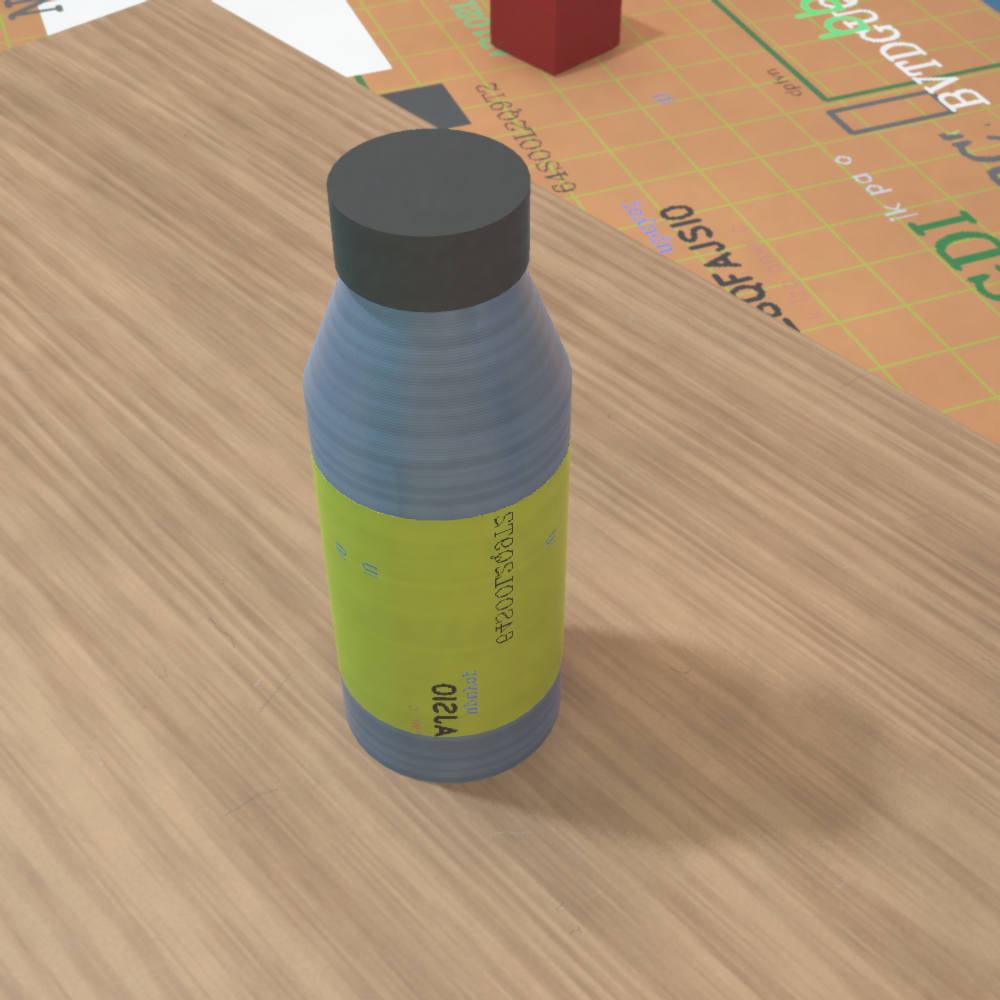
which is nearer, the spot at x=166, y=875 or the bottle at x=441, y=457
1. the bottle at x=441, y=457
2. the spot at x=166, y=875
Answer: 1
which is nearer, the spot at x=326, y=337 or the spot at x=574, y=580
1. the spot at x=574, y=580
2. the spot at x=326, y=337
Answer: 2
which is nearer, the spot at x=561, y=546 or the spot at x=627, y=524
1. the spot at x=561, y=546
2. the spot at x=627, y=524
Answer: 1
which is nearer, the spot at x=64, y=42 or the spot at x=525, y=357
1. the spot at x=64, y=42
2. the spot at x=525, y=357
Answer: 2
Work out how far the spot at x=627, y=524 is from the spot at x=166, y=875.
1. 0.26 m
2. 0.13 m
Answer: 2
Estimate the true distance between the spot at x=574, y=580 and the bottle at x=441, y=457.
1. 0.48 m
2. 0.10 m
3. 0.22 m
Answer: 2
